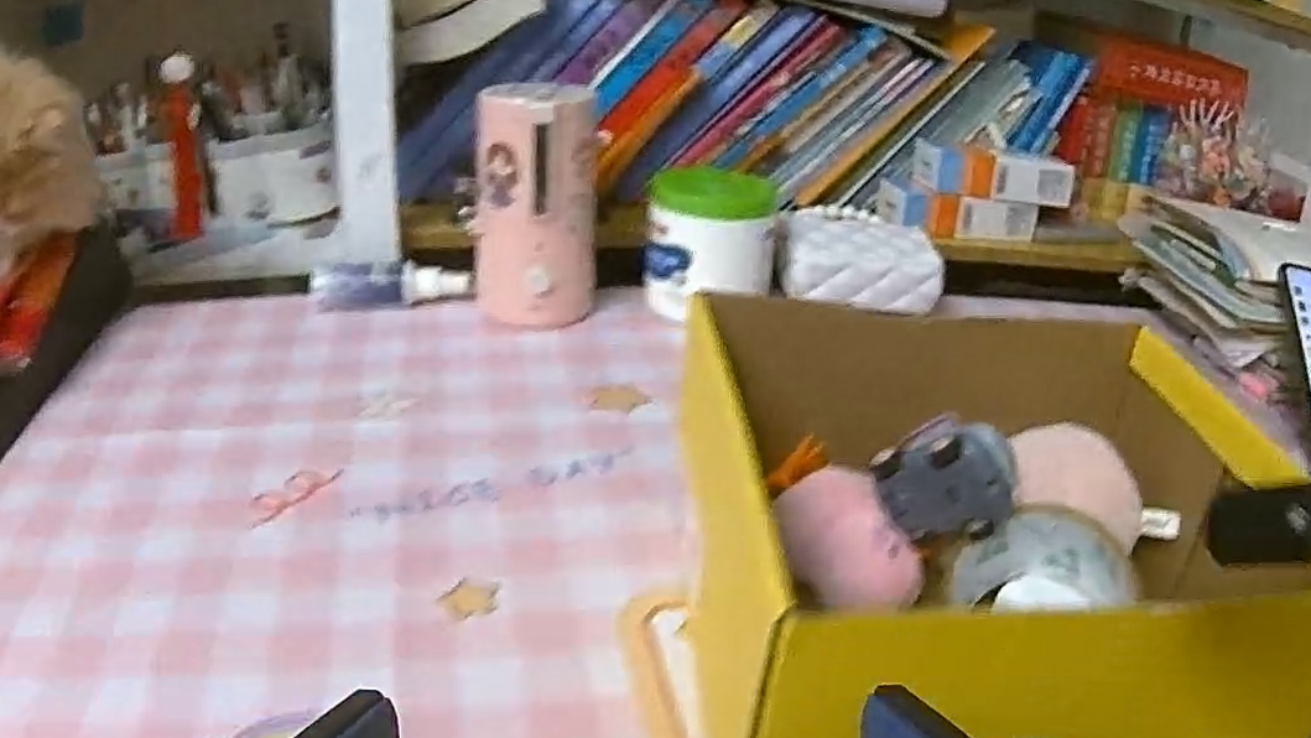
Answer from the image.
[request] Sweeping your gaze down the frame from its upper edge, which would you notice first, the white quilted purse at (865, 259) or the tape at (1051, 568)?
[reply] The white quilted purse.
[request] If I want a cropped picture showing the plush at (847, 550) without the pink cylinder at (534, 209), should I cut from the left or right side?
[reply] Left.
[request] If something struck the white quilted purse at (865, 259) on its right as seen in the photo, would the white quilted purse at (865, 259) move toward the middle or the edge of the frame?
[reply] The middle.
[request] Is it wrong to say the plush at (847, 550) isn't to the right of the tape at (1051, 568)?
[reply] No.
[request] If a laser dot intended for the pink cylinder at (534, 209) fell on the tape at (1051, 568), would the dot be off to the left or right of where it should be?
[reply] Right.
